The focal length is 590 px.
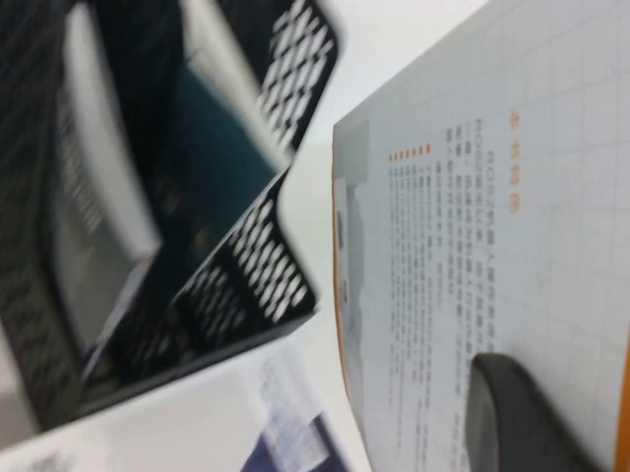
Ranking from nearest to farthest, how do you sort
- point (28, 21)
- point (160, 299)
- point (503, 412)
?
point (503, 412)
point (28, 21)
point (160, 299)

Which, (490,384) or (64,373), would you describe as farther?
(64,373)

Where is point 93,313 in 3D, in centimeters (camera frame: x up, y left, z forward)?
(-4.3, 13.6, 37.4)

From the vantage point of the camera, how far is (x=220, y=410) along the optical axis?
538mm

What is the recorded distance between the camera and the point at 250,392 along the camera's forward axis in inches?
22.21

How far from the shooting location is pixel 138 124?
0.444 meters

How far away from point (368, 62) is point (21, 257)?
44.8 centimetres

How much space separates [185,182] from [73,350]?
141 mm

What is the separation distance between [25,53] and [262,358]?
34.2cm

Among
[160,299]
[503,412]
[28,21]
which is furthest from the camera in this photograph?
[160,299]

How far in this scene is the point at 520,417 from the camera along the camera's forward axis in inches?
3.38

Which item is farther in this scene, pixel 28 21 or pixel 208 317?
pixel 208 317

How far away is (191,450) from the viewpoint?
0.504 metres

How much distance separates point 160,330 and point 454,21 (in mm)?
497

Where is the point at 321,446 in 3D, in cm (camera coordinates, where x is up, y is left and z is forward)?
(-19.6, -1.0, 57.6)

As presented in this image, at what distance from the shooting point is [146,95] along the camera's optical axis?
42.9 cm

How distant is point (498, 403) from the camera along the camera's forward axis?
0.090 m

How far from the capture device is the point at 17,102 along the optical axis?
40.3cm

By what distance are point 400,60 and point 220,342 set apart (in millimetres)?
410

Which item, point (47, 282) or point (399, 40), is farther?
point (399, 40)

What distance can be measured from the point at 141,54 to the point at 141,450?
307 millimetres

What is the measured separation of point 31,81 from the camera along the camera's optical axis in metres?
0.387

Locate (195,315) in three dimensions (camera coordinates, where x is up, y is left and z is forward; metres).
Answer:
(-0.069, 0.112, 0.577)
